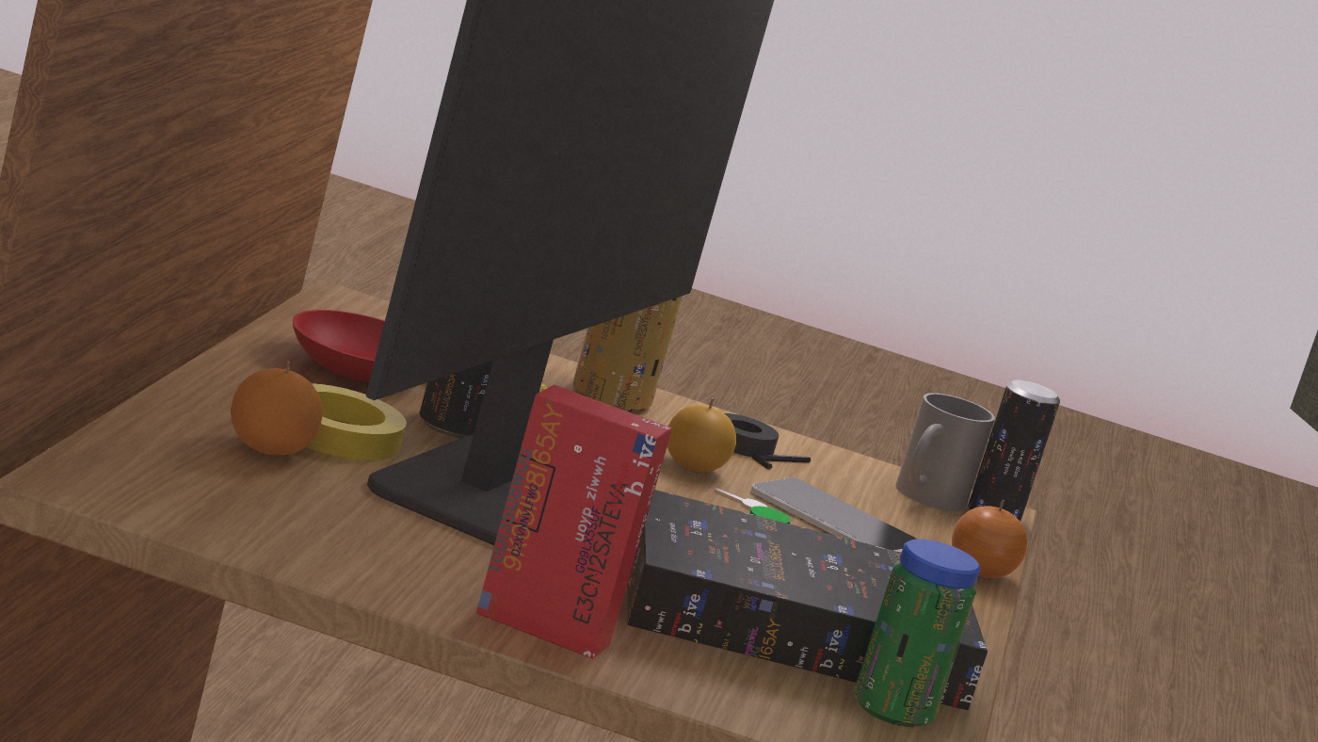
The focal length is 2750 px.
Tell me the distance from the viewpoint to point (503, 594). I need it in meters.
=> Approx. 2.06 m
Calculate the distance from the phone at (829, 513) to the can at (1015, 447). I need it in meters.
=> Approx. 0.22 m
Depth check: is the jar at (917, 633) in front of the phone at (829, 513) from the camera's point of view?
=> Yes
Say the depth of the can at (1015, 447). I need it in meters.
=> Approx. 2.62 m
I want to know how far point (161, 240) is from the camera. I need it in meters.
=> Approx. 2.33 m
What's the z-distance of the box at (770, 591) from the camera (meters)?
=> Approx. 2.14 m
Farther one, point (949, 409) or point (384, 472)?
=> Point (949, 409)
How far does the camera sit from point (40, 546) (meters)?
=> Approx. 2.28 m
